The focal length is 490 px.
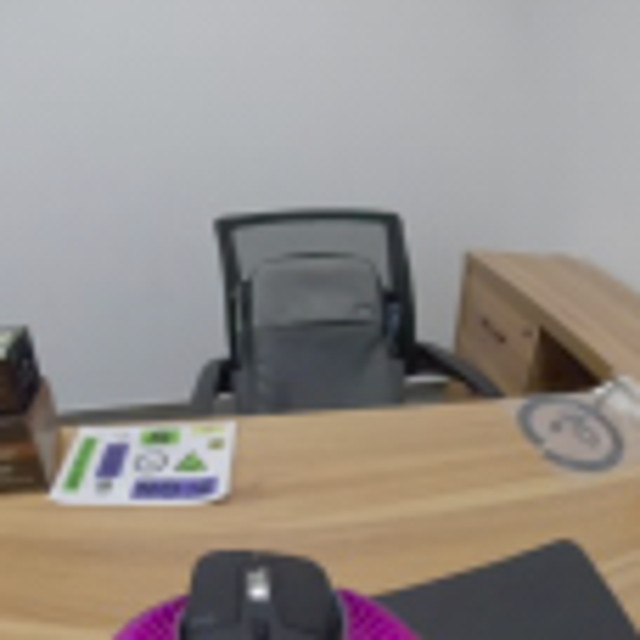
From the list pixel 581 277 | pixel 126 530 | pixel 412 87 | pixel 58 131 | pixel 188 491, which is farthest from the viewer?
pixel 412 87

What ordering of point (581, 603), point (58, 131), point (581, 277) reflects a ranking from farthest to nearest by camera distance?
point (58, 131) > point (581, 277) > point (581, 603)

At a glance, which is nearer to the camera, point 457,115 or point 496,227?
point 457,115

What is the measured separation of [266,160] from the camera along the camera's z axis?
154.2 cm

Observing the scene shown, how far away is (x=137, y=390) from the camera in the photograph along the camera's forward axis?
1.76 meters

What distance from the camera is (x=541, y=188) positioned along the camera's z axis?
5.603 ft

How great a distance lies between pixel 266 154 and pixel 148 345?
2.593ft

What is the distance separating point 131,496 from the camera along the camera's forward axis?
45.6 cm

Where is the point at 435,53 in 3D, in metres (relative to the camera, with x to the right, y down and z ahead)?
(0.413, -0.938, 1.479)

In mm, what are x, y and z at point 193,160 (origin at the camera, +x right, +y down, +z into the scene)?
(-389, -531, 1501)

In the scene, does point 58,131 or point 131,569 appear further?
point 58,131

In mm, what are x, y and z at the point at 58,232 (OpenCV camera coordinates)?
(-869, -333, 1497)

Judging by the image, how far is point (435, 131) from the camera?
1.59 metres

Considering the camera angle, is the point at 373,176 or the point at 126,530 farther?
the point at 373,176

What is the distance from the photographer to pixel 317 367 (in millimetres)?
950

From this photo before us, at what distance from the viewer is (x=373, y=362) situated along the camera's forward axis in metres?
0.99

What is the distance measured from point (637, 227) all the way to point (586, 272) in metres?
0.23

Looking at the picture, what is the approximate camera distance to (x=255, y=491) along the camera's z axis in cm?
47.6

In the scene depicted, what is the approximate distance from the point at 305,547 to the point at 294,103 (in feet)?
4.63

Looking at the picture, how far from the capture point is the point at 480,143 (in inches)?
63.84

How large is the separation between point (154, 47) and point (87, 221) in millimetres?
633

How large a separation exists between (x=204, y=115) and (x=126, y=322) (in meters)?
0.77

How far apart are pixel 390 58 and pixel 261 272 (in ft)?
3.34
